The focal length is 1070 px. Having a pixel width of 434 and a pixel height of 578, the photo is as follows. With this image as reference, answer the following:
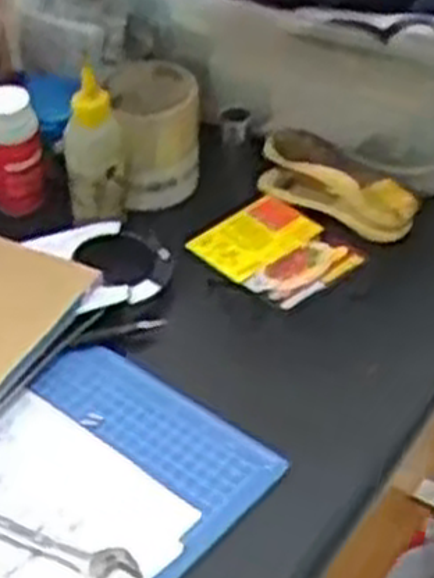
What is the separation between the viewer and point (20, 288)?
2.501 feet

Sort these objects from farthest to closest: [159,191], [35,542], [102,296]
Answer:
1. [159,191]
2. [102,296]
3. [35,542]

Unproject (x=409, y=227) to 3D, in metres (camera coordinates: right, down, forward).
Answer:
(0.147, -0.047, 0.848)

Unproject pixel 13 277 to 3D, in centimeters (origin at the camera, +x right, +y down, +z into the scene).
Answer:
(-14.7, -0.9, 76.6)

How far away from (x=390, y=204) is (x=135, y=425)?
10.69 inches

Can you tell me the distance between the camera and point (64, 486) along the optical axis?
660mm

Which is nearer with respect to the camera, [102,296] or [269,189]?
[102,296]

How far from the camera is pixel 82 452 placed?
685mm

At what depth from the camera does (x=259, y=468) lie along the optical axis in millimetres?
672

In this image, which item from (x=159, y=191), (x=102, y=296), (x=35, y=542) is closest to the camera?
(x=35, y=542)

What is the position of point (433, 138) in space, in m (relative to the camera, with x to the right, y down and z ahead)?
(0.170, -0.118, 0.880)

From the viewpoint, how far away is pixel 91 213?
827mm

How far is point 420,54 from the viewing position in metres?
0.77

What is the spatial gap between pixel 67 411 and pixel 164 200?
224 mm

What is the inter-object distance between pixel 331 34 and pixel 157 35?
0.509 ft

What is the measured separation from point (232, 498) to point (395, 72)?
334mm

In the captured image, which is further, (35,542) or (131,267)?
(131,267)

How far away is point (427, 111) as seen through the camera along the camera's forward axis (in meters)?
0.84

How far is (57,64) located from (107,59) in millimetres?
49

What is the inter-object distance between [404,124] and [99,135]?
24.3 centimetres

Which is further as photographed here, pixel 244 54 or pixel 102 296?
pixel 244 54

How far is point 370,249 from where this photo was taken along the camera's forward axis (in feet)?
2.77

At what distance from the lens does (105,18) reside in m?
0.88
